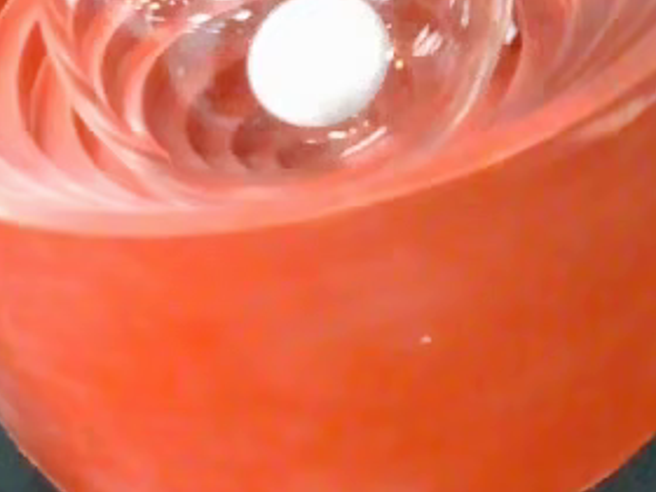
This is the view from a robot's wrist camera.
Query: Tell me how far into the scene the stand at (310, 319) sits, measured from the camera. Reply in plain English.
Result: About 4.7 in from the camera.
Query: Tell me how far into the scene the spot at (1, 399) sits, measured from the camera. Reply in plain English.
Result: About 6.0 in from the camera.
Query: Tell me how far into the scene the spot at (41, 305) sits, measured from the camera. Reply in plain English.
Result: About 5.0 in from the camera.
Query: Tell me how far into the scene the spot at (10, 429) sits, measured from the camera. Reply in plain English.
Result: About 6.3 in from the camera.
Query: Tell me how far into the scene the spot at (94, 406) sits, measured from the camera. Reply in plain English.
Result: About 5.3 in from the camera.
Query: Tell me how far into the scene the spot at (439, 10) sits, measured from the camera. Reply in plain English.
Result: About 5.7 in from the camera.
Query: Looking at this photo, what's the depth of the spot at (151, 31)? Reply in plain English.
Result: The spot at (151, 31) sits about 5.7 in away.
